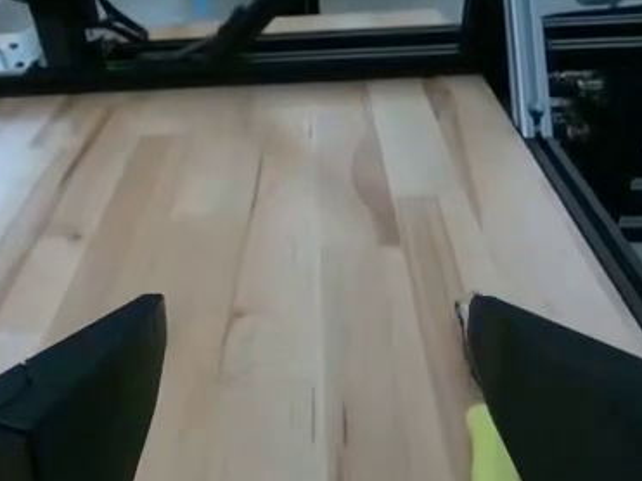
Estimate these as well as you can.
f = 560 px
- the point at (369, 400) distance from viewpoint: 0.229m
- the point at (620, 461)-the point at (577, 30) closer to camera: the point at (620, 461)
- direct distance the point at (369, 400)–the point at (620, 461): 0.163m
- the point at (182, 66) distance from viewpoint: 0.467m
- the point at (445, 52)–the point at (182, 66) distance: 0.221m
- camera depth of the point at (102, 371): 0.074m
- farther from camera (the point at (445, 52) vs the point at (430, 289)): the point at (445, 52)
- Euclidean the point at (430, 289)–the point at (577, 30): 0.353m
